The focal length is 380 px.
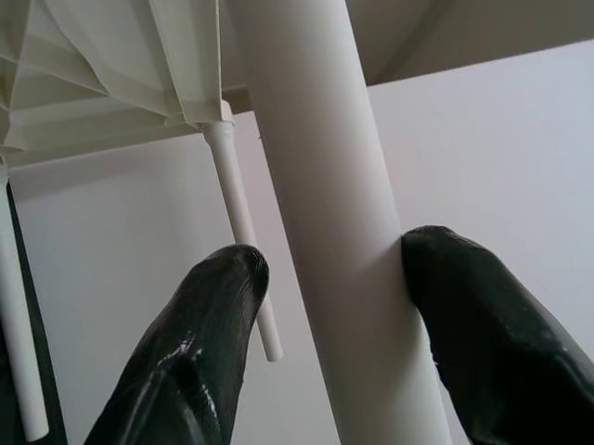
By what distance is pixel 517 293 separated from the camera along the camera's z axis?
0.209 ft

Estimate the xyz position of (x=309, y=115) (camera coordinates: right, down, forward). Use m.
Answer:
(0.003, -0.024, 0.087)

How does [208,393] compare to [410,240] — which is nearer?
[208,393]

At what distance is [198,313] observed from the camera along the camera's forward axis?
65 mm

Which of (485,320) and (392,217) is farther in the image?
(392,217)

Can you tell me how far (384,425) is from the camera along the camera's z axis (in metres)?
0.088

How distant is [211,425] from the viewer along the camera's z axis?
61 millimetres

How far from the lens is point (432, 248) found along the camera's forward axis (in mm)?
79

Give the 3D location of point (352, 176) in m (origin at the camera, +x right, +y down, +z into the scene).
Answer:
(0.013, -0.010, 0.088)

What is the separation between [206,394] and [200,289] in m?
0.018

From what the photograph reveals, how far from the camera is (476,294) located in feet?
0.214

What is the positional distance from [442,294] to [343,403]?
3.9 cm

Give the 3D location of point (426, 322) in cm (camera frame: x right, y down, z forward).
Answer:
(2.8, 2.3, 8.1)

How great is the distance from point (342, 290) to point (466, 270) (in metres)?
0.029

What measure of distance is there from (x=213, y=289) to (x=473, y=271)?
0.048m

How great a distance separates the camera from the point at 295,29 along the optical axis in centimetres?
8.5

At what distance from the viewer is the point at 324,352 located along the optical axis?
9.4 centimetres

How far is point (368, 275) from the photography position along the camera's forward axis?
8.8 centimetres

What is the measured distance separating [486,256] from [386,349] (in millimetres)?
31

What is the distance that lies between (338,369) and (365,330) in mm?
13

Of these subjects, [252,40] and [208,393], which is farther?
[252,40]
